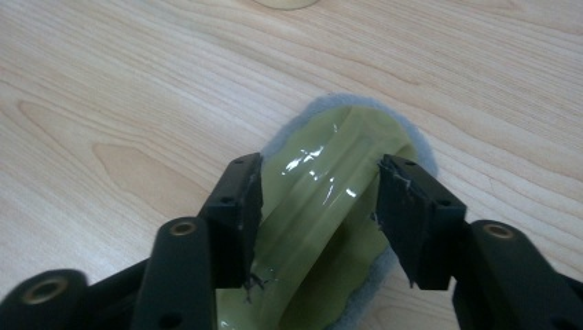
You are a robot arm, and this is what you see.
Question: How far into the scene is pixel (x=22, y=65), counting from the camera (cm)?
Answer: around 18.7 centimetres

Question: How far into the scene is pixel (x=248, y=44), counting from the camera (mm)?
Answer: around 194 millimetres

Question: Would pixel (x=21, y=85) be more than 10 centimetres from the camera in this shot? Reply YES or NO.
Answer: YES

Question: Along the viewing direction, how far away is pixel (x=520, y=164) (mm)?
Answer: around 167 millimetres

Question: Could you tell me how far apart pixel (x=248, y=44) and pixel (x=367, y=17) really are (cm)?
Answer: around 8.4 centimetres

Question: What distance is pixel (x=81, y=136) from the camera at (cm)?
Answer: around 17.0 centimetres

